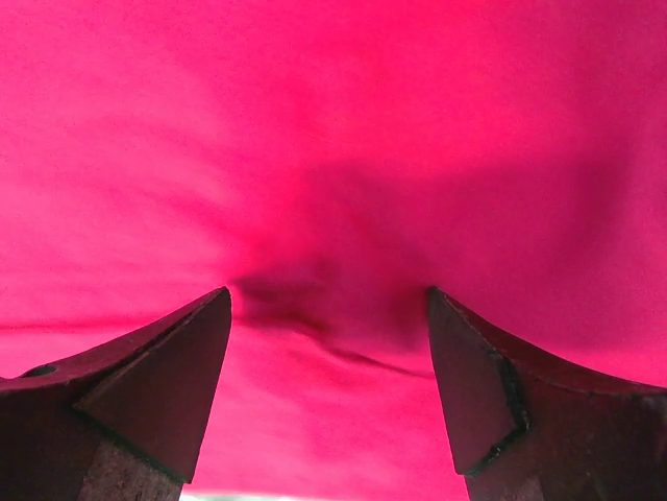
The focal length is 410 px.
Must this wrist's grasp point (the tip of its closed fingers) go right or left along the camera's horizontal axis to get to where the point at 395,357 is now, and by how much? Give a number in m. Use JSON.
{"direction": "right", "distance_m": 0.026}

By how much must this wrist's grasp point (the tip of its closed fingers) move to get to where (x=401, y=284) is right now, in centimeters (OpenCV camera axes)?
(2.7, -0.6, -0.2)

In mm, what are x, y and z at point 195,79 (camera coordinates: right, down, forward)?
(-46, -52, 127)

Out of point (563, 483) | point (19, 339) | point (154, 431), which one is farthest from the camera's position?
point (19, 339)

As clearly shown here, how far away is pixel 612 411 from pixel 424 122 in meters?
0.10

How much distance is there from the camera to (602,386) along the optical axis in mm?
63

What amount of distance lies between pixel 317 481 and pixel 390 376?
0.07m

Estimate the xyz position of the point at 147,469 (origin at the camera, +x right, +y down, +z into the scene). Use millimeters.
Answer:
(-42, 47, 87)

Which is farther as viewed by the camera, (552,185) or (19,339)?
(19,339)

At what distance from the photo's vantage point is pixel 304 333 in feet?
0.51

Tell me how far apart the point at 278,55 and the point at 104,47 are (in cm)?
5.5

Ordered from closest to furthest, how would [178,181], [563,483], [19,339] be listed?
[563,483] → [178,181] → [19,339]

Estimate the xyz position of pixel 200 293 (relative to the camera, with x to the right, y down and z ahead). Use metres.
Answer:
(-0.054, 0.017, 0.155)

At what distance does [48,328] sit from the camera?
16.6 centimetres

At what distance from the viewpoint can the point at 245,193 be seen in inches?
5.43

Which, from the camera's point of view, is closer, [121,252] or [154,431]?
[154,431]

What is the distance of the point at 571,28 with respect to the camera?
0.11 metres

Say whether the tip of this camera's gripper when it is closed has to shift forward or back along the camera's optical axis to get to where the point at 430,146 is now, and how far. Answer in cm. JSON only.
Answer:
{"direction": "back", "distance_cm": 2.2}

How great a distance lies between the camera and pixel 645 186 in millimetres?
124

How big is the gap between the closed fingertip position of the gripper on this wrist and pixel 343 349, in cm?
2.3

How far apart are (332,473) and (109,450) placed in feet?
0.46

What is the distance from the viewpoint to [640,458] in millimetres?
47

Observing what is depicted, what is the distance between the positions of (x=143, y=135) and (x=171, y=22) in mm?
36

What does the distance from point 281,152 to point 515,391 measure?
3.78 inches

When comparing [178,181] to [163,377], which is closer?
[163,377]

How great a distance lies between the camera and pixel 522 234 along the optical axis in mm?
135

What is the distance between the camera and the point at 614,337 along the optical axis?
0.478ft
